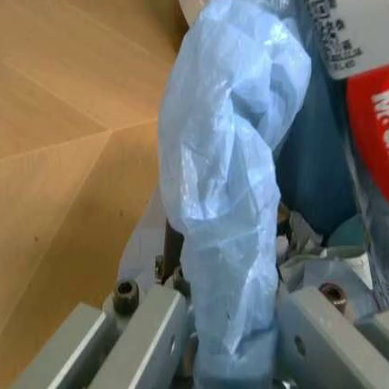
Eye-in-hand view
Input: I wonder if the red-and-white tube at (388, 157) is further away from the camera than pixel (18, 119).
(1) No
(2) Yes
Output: 1
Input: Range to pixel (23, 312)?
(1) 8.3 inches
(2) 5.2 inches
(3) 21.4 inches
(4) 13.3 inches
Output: 4
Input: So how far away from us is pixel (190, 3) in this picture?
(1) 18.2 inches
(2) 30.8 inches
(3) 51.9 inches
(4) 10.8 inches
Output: 1
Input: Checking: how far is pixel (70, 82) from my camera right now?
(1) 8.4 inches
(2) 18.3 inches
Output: 2
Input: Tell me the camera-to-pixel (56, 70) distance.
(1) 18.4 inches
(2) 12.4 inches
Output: 1
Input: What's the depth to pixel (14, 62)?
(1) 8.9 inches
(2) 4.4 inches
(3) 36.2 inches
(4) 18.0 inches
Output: 4
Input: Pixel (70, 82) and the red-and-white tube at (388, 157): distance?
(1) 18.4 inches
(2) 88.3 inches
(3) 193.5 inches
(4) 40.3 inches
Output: 1
